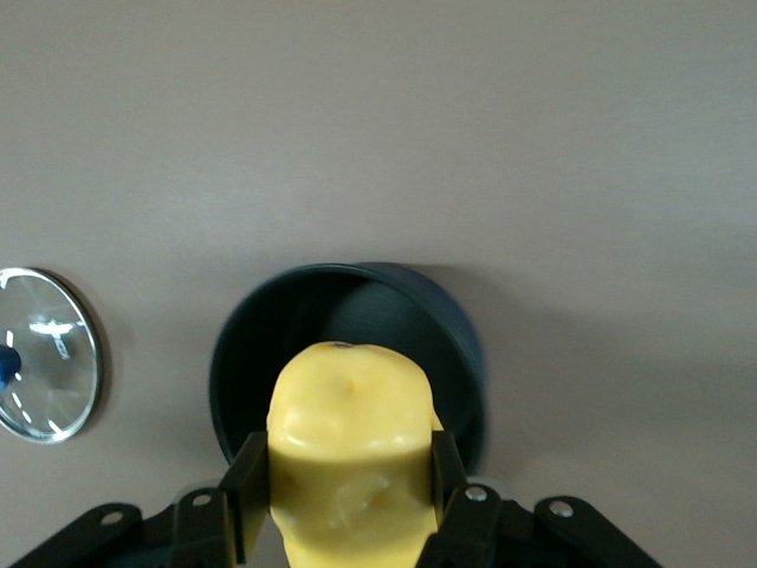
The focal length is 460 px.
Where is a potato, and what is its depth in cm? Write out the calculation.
Pixel: (349, 456)
Edges: (269, 456), (431, 454)
Size in pixels = sqrt((431 - 269)^2 + (456 - 454)^2) = 162 px
Real size: about 5.2 cm
Depth = focal length * real size / size in pixels = 460 * 5.2 / 162 = 14.8 cm
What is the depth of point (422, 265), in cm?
32.7
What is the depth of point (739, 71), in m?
0.259
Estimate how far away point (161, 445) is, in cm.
41.7
